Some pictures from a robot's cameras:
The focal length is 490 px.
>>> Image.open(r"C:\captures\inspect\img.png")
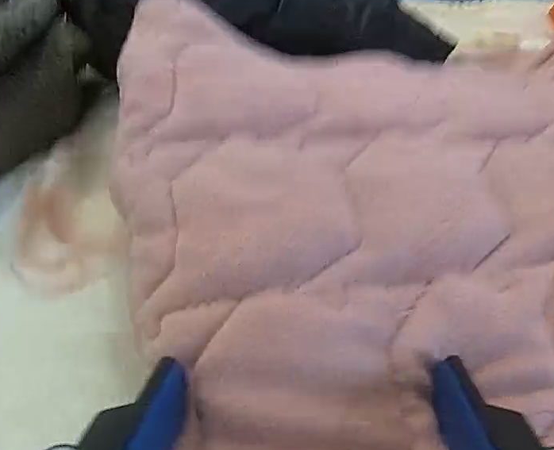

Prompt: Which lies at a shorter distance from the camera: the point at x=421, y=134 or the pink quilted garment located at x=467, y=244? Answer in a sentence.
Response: The pink quilted garment located at x=467, y=244 is nearer.

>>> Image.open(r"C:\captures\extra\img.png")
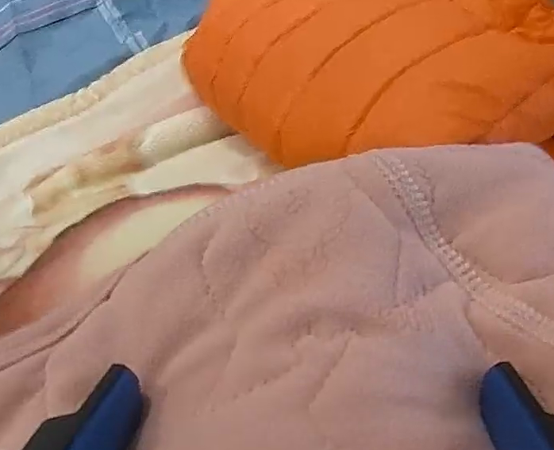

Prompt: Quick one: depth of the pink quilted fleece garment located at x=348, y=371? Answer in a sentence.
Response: Its depth is about 4.4 inches.

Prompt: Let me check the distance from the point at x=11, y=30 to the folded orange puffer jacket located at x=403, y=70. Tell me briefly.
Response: roughly 26.6 inches

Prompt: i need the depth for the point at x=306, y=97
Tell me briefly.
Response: Depth: 11.0 inches.

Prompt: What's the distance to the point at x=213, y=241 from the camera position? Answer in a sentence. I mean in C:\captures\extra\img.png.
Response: I'd estimate 5.7 inches.

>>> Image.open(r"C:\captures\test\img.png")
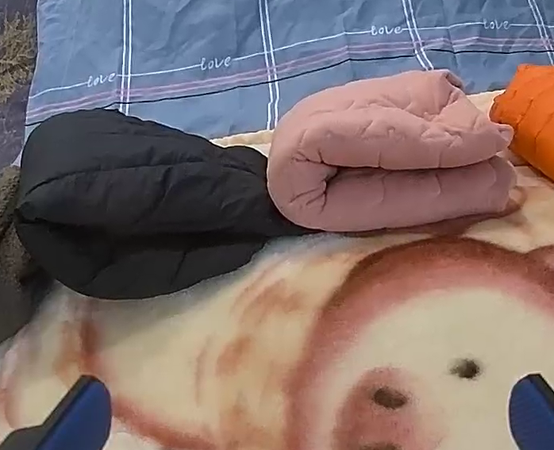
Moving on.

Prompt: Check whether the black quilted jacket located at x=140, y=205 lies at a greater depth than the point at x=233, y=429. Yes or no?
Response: Yes

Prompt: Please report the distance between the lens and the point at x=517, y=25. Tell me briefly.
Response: Maybe 36.5 inches.

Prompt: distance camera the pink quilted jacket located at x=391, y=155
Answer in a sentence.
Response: It's 14.9 inches away.

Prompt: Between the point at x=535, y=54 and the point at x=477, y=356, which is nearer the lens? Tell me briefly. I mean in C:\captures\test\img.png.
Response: Closer: the point at x=477, y=356

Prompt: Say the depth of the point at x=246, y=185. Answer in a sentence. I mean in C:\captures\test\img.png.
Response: It's about 15.9 inches away.

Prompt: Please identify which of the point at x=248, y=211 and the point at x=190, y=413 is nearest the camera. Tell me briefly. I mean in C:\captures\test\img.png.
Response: The point at x=190, y=413.

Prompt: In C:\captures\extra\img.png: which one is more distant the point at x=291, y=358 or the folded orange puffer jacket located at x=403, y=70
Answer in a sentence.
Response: I'd go with the folded orange puffer jacket located at x=403, y=70.

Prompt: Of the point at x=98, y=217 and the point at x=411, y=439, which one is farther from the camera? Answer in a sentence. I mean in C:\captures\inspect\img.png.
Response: The point at x=98, y=217 is the farther one.

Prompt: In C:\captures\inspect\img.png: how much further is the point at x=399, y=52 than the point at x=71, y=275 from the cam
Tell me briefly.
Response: Around 5.0 inches deeper.

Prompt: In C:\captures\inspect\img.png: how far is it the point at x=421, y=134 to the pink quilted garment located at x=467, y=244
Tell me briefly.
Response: Estimated: 2.2 inches.

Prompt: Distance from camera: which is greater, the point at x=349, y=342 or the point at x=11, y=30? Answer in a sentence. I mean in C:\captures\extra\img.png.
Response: The point at x=11, y=30 is farther.

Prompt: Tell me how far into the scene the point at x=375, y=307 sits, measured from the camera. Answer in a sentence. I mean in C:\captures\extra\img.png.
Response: The camera is 5.0 inches from the point at x=375, y=307.

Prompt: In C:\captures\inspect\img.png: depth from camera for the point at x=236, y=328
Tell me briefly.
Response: Somewhere near 5.1 inches.

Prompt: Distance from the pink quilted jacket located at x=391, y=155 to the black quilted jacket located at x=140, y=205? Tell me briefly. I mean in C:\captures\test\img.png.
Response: Around 7.8 inches.

